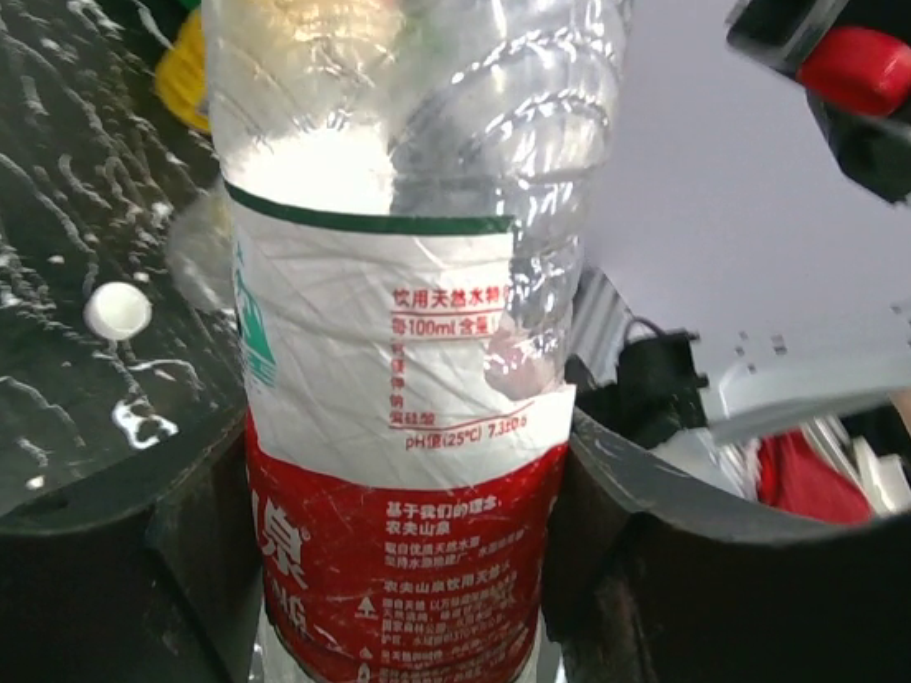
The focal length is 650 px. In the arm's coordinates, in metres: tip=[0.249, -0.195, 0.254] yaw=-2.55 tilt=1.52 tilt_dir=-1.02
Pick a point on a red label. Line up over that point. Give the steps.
Red label: pixel (403, 589)
Going straight down, the gripper lands at: (59, 578)
Error right in the picture ≈ -0.023 m (measured parallel to the ground, though from here the point appears right of the landing spot)
Error up in the picture ≈ -0.052 m
Picture right, in the arm's axes = (cos(yaw), sin(yaw)) = (cos(-2.55), sin(-2.55)) = (-0.830, -0.558)
Picture up, in the arm's axes = (-sin(yaw), cos(yaw)) = (0.558, -0.830)
Move = error right × picture right + error up × picture up = -0.023 × (-0.830, -0.558) + (-0.052) × (0.558, -0.830) = (-0.010, 0.056) m
Goal = tip + move = (0.249, -0.195) + (-0.010, 0.056) = (0.239, -0.139) m
Distance to move = √((-0.010)² + 0.056²) = 0.057 m
Lined up before the move (within 0.02 m)? 0.057 ≥ 0.02, so no
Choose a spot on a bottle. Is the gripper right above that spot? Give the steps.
Bottle: pixel (415, 61)
Going straight down, the gripper lands at: (59, 578)
Error right in the picture ≈ -0.058 m (measured parallel to the ground, though from here the point appears right of the landing spot)
Error up in the picture ≈ -0.011 m (measured parallel to the ground, though from here the point appears above the landing spot)
Picture right, in the arm's axes = (cos(yaw), sin(yaw)) = (cos(-2.55), sin(-2.55)) = (-0.830, -0.558)
Picture up, in the arm's axes = (-sin(yaw), cos(yaw)) = (0.558, -0.830)
Move = error right × picture right + error up × picture up = -0.058 × (-0.830, -0.558) + (-0.011) × (0.558, -0.830) = (0.042, 0.041) m
Goal = tip + move = (0.249, -0.195) + (0.042, 0.041) = (0.291, -0.154) m
Distance to move = √(0.042² + 0.041²) = 0.059 m
Lined up (within 0.02 m)? 0.059 ≥ 0.02, so no
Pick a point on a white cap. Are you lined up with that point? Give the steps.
White cap: pixel (118, 312)
Going straight down, the gripper lands at: (59, 578)
Error right in the picture ≈ -0.017 m (measured parallel to the ground, though from here the point appears right of the landing spot)
Error up in the picture ≈ 0.138 m
Picture right, in the arm's axes = (cos(yaw), sin(yaw)) = (cos(-2.55), sin(-2.55)) = (-0.830, -0.558)
Picture up, in the arm's axes = (-sin(yaw), cos(yaw)) = (0.558, -0.830)
Move = error right × picture right + error up × picture up = -0.017 × (-0.830, -0.558) + 0.138 × (0.558, -0.830) = (0.091, -0.105) m
Goal = tip + move = (0.249, -0.195) + (0.091, -0.105) = (0.340, -0.300) m
Distance to move = √(0.091² + (-0.105)²) = 0.139 m
Lined up (within 0.02 m)? 0.139 ≥ 0.02, so no
